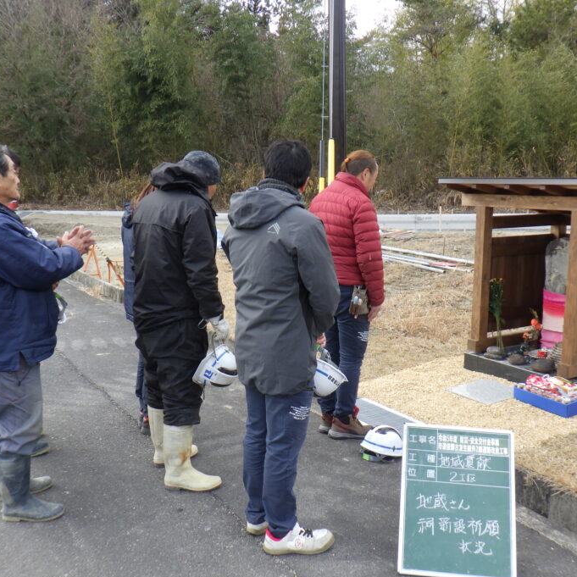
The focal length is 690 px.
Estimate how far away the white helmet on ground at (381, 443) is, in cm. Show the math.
Edge pixels: (360, 443), (403, 443)
Real span ≈ 23.4 cm
Apparent span = 403 − 360 = 43 px
Distance = focal length × real span ÷ apparent span = 690 × 23.4 ÷ 43 = 375.5 cm
